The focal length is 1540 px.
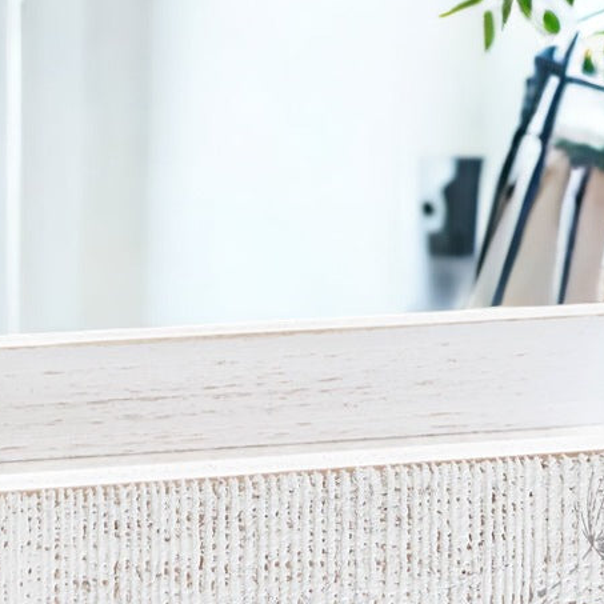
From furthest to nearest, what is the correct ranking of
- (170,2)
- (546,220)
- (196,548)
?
(170,2), (546,220), (196,548)

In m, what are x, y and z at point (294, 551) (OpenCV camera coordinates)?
(0.00, 0.09, 0.58)

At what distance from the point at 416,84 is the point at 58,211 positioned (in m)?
0.59

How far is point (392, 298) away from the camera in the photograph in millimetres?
2368

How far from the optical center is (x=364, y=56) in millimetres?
2353

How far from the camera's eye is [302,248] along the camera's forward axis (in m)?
2.39

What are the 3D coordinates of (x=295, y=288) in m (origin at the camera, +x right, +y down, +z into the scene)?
(-0.01, -0.02, 2.40)

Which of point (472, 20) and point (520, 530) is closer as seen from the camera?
point (520, 530)

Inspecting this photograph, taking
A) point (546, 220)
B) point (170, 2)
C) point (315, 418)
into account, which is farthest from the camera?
point (170, 2)

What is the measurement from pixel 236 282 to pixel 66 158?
1.06ft

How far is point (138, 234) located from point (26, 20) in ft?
1.20

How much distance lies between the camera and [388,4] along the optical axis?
234 centimetres

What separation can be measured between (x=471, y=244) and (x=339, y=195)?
217 millimetres

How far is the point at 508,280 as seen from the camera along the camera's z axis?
1774mm

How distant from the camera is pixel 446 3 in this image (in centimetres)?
235

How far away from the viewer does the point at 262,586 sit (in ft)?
1.91

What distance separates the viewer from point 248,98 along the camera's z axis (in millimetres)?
2357

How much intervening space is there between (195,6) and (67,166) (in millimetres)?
315

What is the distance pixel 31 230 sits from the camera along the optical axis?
2390 millimetres

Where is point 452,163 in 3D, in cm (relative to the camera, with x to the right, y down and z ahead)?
(23, -21, 235)

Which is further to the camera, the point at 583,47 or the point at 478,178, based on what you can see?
the point at 478,178

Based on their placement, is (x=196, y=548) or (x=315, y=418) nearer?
(x=196, y=548)

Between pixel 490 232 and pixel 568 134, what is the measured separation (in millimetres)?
165
